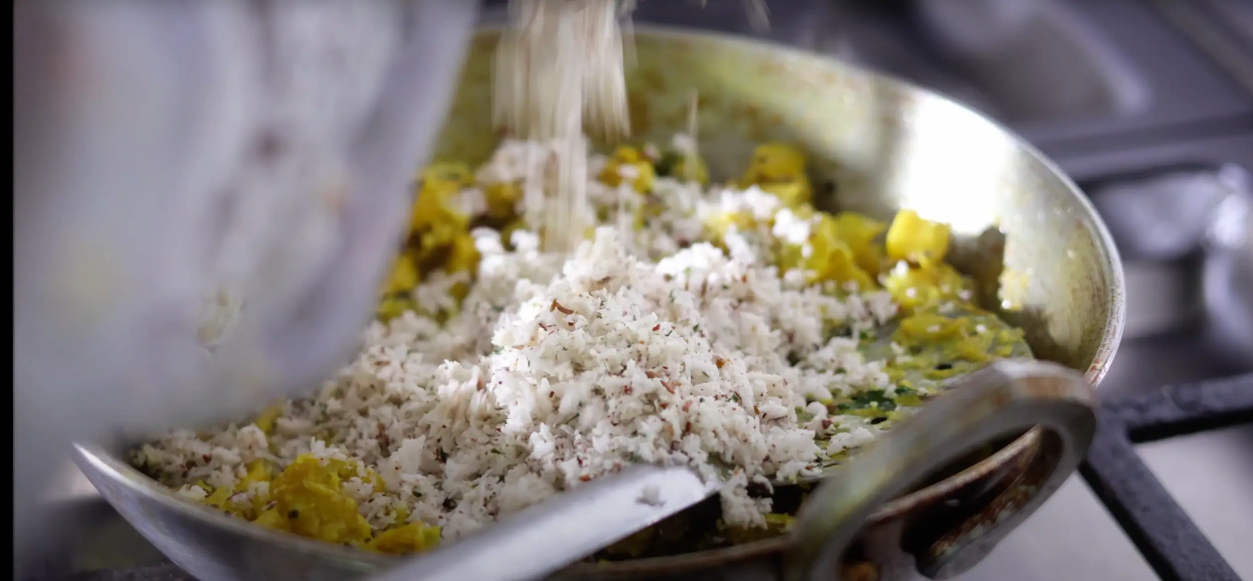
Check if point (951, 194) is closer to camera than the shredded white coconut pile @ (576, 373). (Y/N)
N
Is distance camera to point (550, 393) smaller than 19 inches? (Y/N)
Y
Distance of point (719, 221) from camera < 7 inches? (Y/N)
N
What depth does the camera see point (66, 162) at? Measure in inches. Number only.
10.2
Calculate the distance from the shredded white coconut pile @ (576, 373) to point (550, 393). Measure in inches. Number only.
0.3
